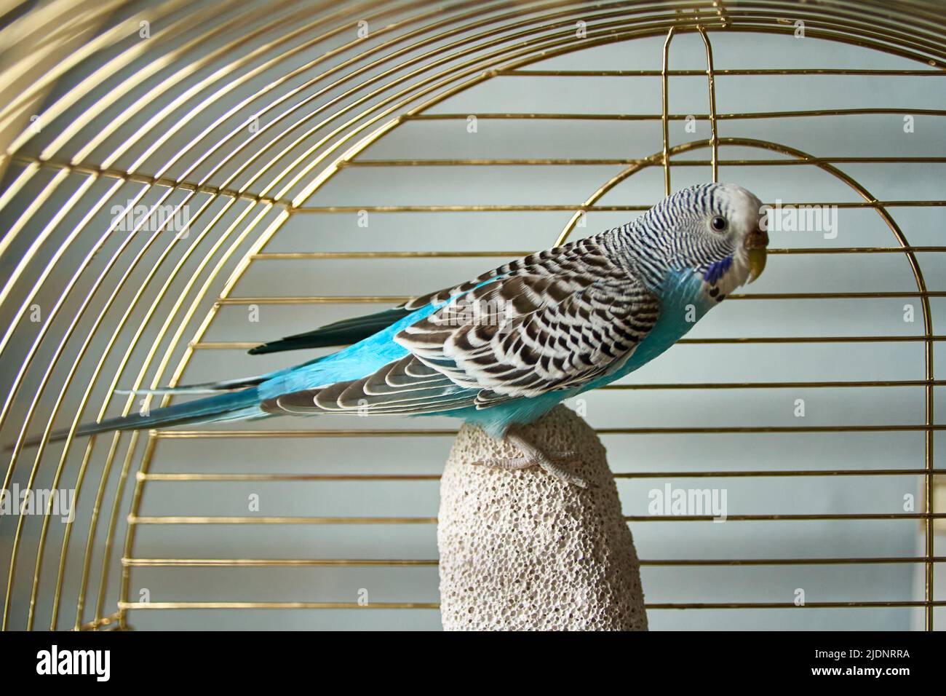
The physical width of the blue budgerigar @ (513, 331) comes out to 5 centimetres.
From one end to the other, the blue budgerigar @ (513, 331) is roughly 17 centimetres.
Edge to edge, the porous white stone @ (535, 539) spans 5 centimetres.
